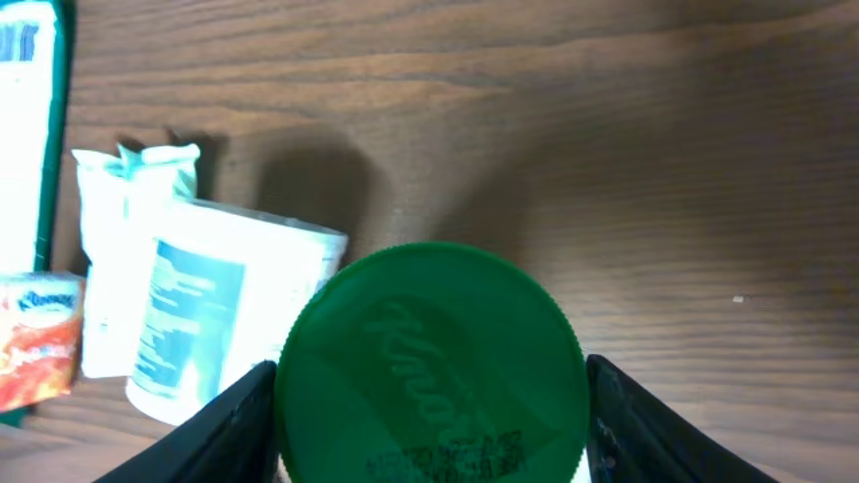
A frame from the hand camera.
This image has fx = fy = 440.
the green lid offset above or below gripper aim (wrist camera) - Up by 1.0 cm
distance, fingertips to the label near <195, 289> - 10.9 cm
